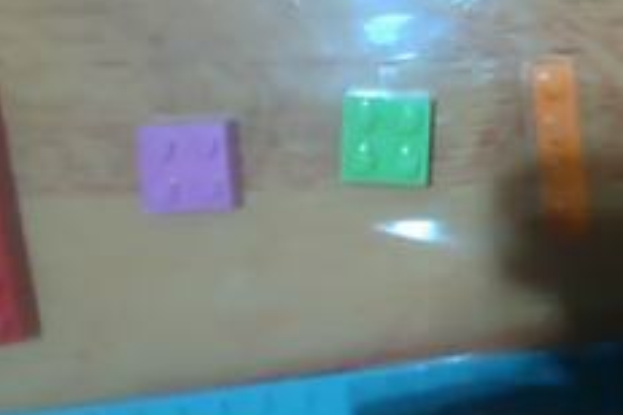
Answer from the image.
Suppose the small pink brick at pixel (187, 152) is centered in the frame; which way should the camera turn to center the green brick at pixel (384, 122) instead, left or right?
right
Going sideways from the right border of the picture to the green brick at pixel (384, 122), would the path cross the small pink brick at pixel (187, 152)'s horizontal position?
no
